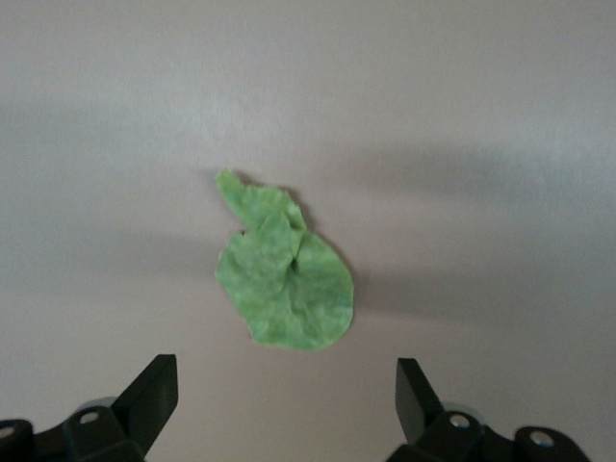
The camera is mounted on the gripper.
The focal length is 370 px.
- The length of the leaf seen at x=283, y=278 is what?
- roughly 15.7 centimetres
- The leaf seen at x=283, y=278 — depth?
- roughly 28.5 centimetres
